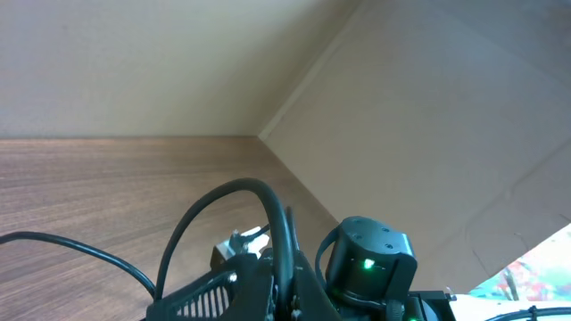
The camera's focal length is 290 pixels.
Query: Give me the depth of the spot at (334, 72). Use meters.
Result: 0.918
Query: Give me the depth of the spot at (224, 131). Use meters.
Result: 0.876
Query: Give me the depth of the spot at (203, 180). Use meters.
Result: 0.663
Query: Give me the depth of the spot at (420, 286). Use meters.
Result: 0.843
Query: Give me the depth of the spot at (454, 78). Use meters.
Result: 0.765
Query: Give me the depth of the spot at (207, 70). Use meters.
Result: 0.639
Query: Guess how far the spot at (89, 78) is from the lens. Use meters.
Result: 0.463
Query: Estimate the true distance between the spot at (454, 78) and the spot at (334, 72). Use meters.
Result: 0.340
